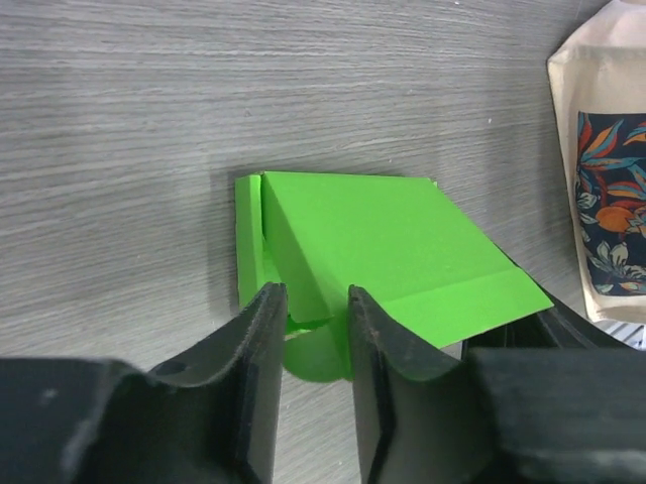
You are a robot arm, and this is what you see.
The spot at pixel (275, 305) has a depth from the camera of 120 millimeters.
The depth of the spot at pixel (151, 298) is 191 millimeters.
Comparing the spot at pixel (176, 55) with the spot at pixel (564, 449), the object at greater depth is the spot at pixel (176, 55).
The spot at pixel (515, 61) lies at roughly 321 millimeters from the camera.
